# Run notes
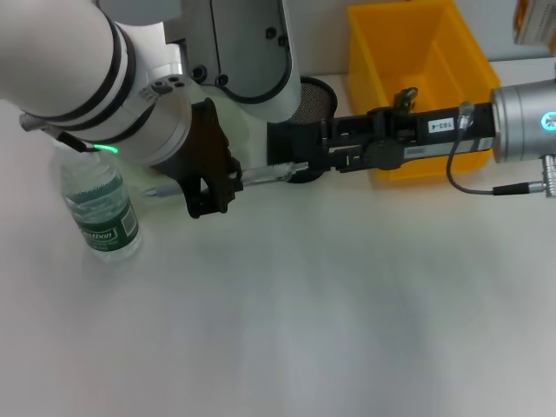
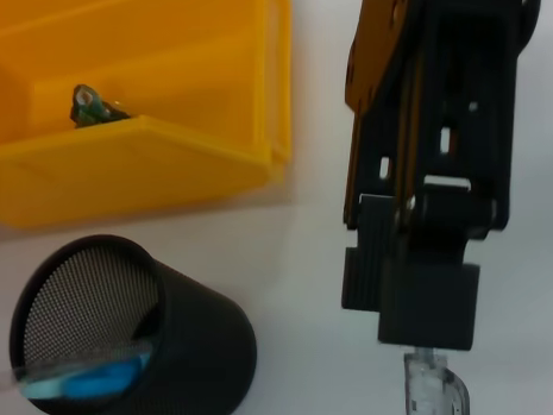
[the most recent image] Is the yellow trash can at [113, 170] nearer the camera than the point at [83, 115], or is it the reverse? the yellow trash can at [113, 170]
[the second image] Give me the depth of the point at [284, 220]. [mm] 420 mm
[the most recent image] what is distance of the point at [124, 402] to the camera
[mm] 298 mm
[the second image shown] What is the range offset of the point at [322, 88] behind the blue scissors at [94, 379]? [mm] 148 mm
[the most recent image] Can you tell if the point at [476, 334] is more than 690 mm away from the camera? no
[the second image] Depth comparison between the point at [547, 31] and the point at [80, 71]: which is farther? the point at [80, 71]
